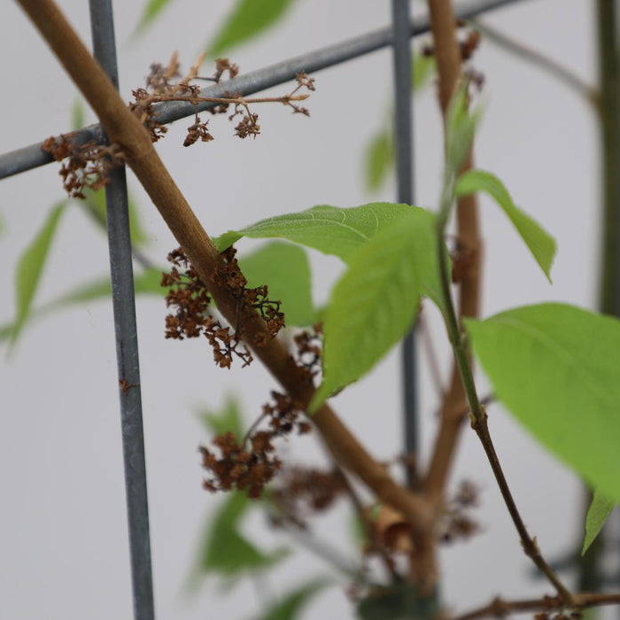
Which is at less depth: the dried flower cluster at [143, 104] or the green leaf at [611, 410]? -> the green leaf
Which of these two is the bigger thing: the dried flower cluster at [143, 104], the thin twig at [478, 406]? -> the thin twig
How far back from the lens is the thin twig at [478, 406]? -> 10.7 inches
